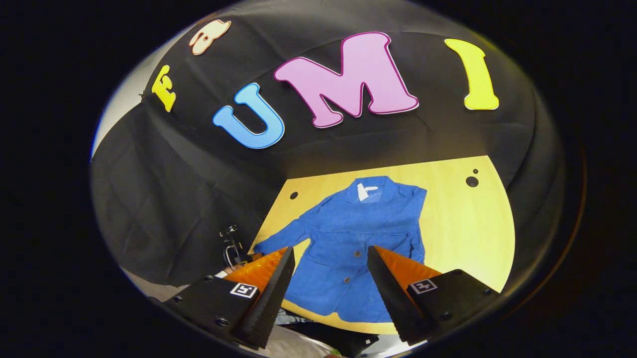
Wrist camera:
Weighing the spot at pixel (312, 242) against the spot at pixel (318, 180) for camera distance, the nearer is the spot at pixel (312, 242).
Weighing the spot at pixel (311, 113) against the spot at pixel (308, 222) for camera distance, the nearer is the spot at pixel (311, 113).
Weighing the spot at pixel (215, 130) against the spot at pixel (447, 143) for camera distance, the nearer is the spot at pixel (447, 143).
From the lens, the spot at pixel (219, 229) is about one hundred four centimetres away.
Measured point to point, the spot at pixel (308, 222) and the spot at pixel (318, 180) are thirty centimetres apart.
